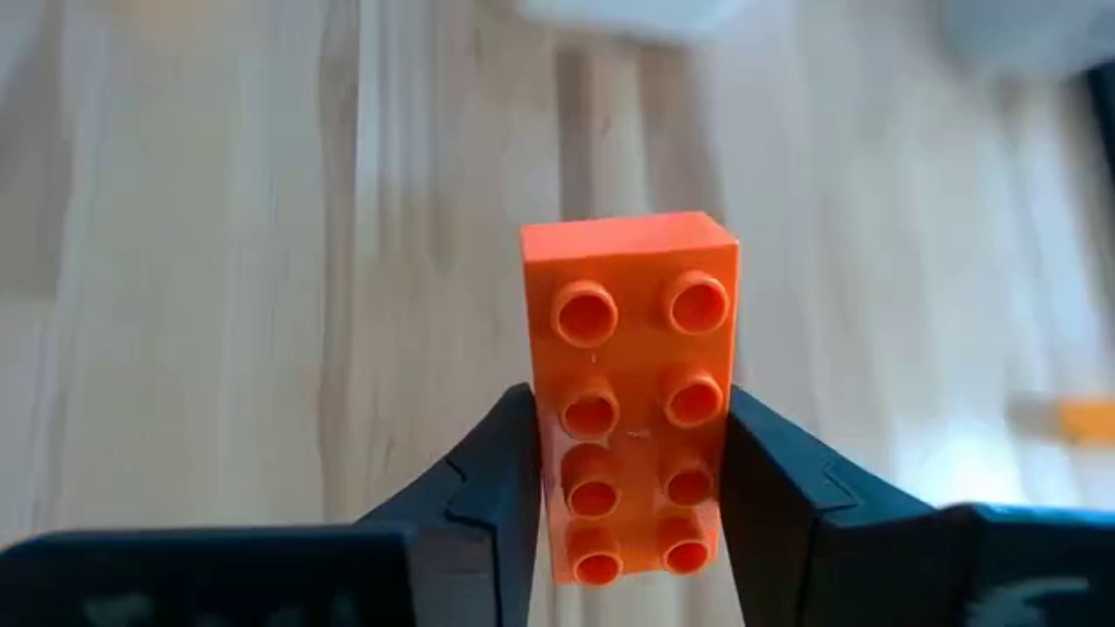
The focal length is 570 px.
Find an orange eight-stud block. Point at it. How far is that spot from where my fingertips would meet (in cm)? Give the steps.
Where the fingertips would meet: at (621, 410), depth ≈ 10.9 cm
Orange eight-stud block: at (633, 277), depth ≈ 8.0 cm
Ahead = object depth − fingertip depth = 8.0 − 10.9 = -2.9 cm
Right of the fingertips ≈ -0.1 cm
Down from the fingertips ≈ -2.4 cm
Total distance = √(ahead² + right² + down²) = √((-2.9)² + (-0.1)² + (-2.4)²) = 3.8 cm
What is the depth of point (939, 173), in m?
0.347
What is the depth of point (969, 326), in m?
0.329
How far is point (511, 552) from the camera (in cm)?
7.5
